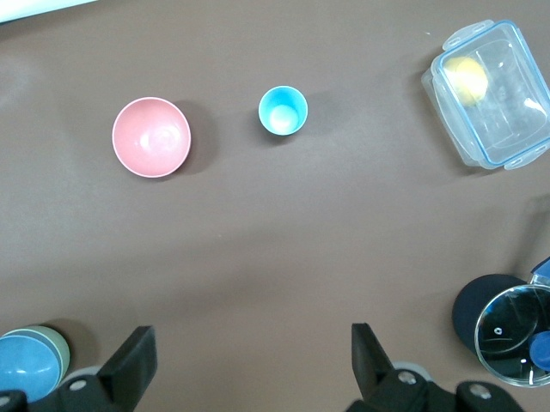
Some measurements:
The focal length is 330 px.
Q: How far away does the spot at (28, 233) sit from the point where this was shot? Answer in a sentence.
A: Its depth is about 63.5 centimeters.
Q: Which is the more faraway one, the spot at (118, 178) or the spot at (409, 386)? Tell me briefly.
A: Farther: the spot at (118, 178)
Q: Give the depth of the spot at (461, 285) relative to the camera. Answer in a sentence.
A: That's 61.0 centimeters.
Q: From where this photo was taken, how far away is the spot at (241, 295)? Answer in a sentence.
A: The depth is 62.9 centimeters.
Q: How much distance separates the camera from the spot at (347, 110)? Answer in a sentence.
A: The camera is 59.0 centimeters from the spot at (347, 110).
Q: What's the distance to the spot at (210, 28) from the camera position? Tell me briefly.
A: Around 58.6 centimeters.
